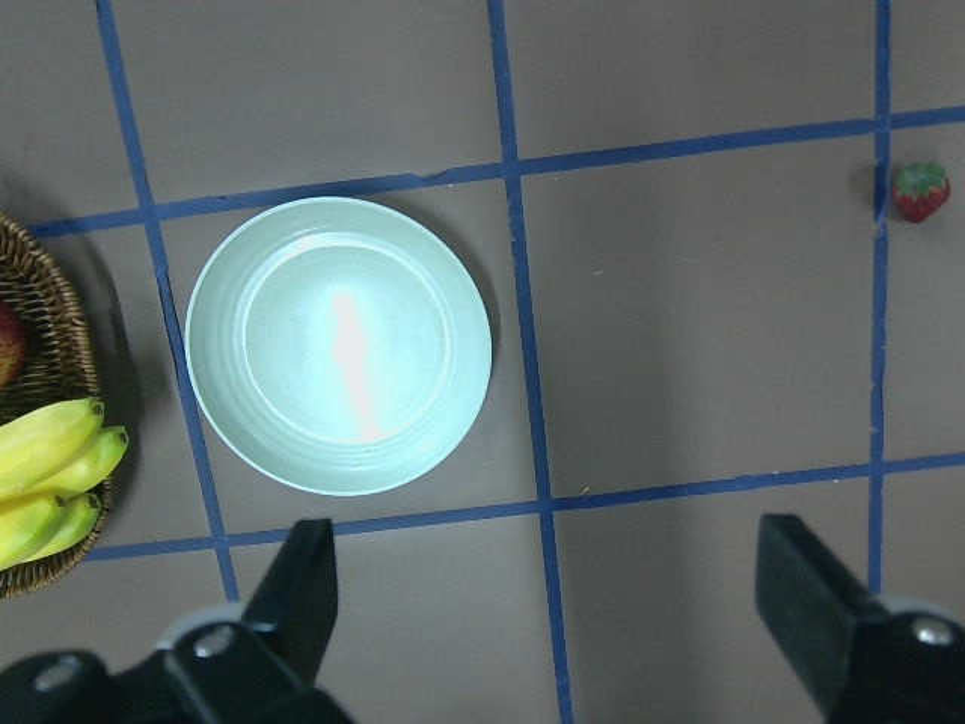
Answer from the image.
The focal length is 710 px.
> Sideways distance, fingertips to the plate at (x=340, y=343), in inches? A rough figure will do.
It comes to 5 inches to the left.
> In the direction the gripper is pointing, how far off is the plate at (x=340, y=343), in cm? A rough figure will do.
About 32 centimetres, forward only.
